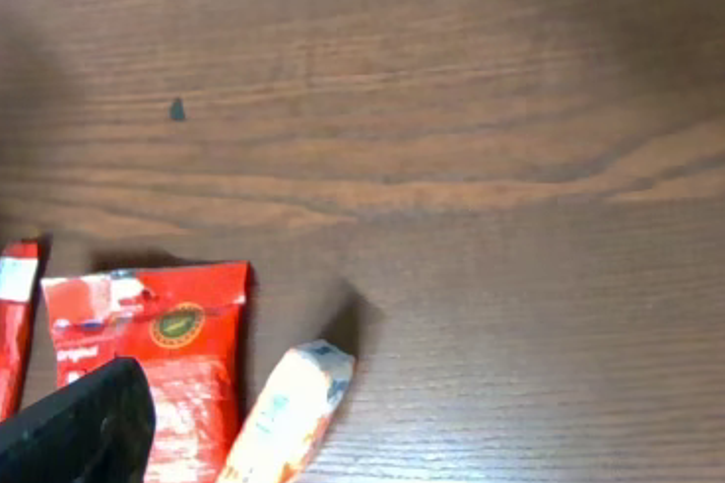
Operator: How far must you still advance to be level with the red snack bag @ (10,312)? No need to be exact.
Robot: Estimated 9 inches.
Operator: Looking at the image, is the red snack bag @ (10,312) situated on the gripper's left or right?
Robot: Going by the photo, left.
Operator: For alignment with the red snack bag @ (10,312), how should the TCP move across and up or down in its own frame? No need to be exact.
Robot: Shift 11 inches to the left and 6 inches down.
